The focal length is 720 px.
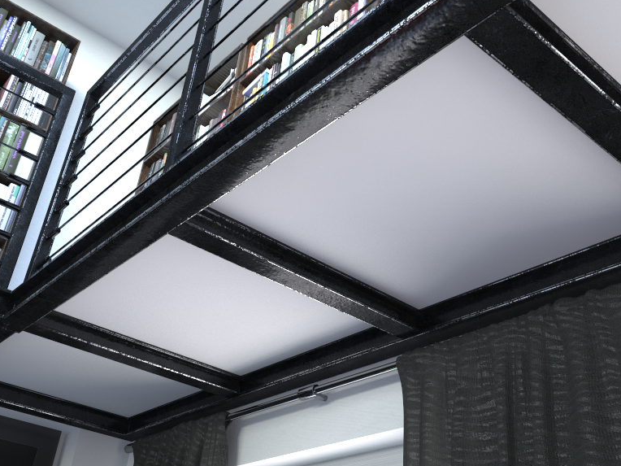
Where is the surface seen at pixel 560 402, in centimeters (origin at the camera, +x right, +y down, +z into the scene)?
(56, 38, 162)

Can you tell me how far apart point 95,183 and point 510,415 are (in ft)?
8.65

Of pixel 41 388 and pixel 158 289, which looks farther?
pixel 41 388

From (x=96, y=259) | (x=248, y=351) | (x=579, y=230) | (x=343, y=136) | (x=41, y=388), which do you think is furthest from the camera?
(x=41, y=388)

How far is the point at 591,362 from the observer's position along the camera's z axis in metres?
1.57

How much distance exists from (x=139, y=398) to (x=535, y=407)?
1881 millimetres

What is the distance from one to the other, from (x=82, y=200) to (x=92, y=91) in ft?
3.63

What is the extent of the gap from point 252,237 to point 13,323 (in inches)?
36.2

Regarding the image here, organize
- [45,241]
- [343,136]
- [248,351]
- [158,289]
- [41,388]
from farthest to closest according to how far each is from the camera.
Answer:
[41,388] → [248,351] → [45,241] → [158,289] → [343,136]

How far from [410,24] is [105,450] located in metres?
2.74

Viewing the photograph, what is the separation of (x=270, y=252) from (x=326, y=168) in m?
0.37

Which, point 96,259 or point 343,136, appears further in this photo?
point 96,259

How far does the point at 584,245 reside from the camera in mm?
1717

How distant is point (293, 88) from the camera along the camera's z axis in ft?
4.38

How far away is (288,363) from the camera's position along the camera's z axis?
99.9 inches

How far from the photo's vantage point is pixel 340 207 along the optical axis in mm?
1665

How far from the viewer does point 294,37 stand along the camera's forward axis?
3033 mm

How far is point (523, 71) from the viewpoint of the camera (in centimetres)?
116

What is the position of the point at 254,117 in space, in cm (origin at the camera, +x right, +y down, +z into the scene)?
(-11, -23, 142)

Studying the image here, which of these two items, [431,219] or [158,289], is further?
[158,289]

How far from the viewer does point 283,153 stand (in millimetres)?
1378

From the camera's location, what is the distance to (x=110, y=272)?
2.05 meters

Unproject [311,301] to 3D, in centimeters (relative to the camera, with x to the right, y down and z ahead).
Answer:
(0, 20, 210)
